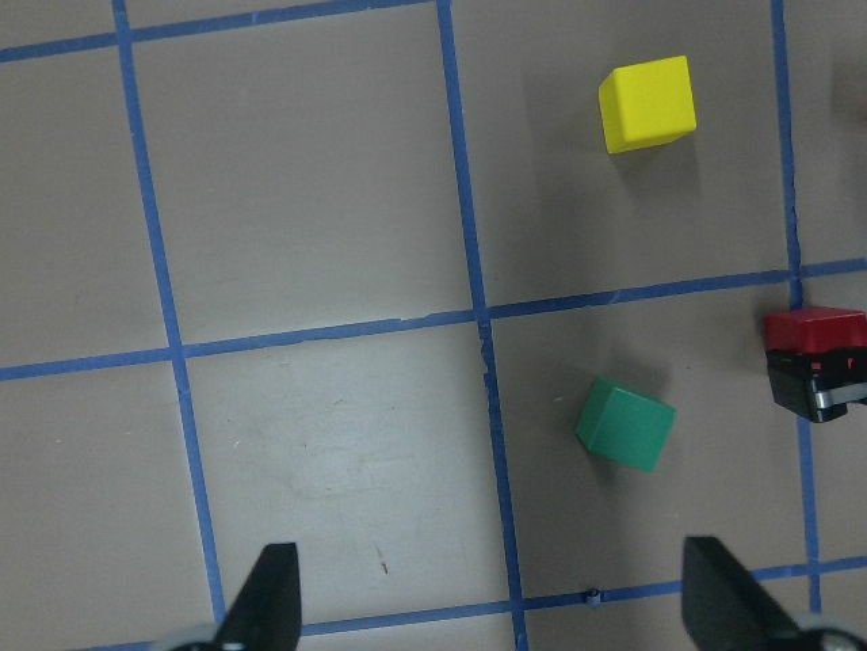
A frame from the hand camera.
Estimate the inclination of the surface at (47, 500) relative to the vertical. 90 deg
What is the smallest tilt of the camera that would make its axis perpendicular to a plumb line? 84 deg
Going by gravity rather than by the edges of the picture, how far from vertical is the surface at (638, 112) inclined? 85 deg
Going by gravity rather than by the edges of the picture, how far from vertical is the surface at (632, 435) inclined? 89 deg
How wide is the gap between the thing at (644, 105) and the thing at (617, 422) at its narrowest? 16 cm
